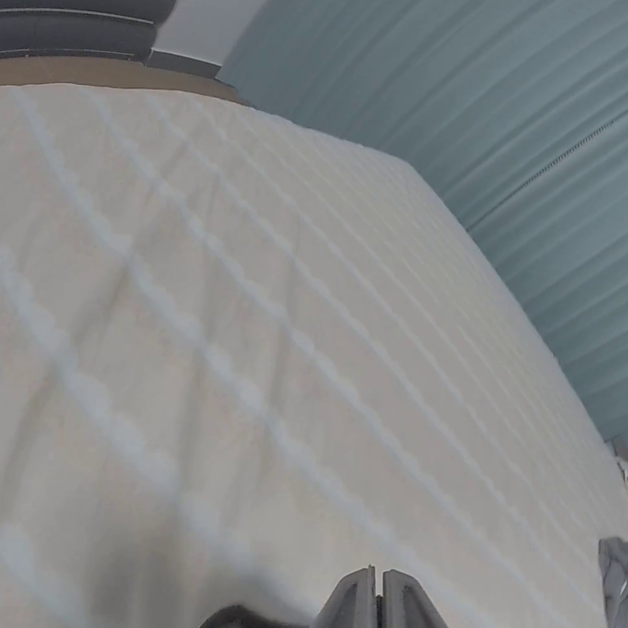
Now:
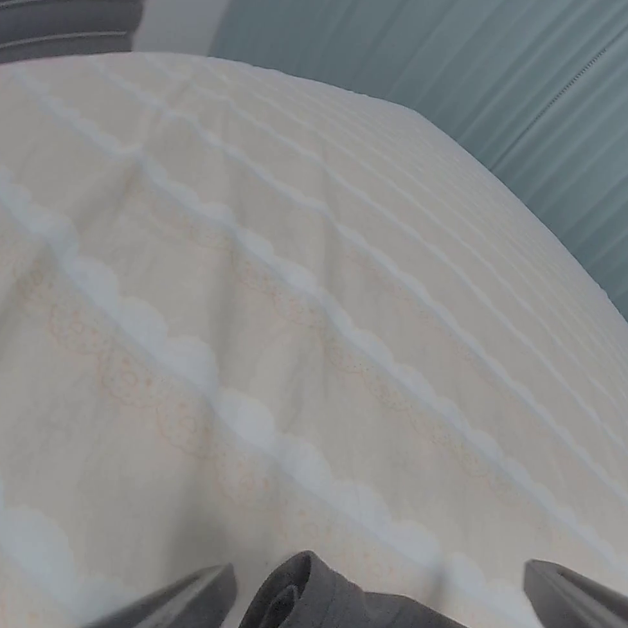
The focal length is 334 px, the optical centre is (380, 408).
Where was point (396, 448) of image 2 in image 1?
[305, 538]
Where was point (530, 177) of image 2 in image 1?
[507, 239]
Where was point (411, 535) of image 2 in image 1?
[306, 601]
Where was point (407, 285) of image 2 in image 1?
[342, 390]
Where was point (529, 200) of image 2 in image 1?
[501, 261]
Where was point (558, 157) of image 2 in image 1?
[535, 225]
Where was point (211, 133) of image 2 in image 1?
[196, 219]
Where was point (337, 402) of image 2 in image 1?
[265, 502]
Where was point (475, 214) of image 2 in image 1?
[433, 294]
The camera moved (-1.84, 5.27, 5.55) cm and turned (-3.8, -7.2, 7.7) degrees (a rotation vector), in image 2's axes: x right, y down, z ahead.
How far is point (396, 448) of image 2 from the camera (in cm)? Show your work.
In image 1: (305, 538)
Lens distortion: too large to triangulate
Estimated depth ≈ 14.8 cm
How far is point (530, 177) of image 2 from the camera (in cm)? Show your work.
In image 1: (507, 239)
Lens distortion: too large to triangulate
Estimated depth ≈ 111.0 cm
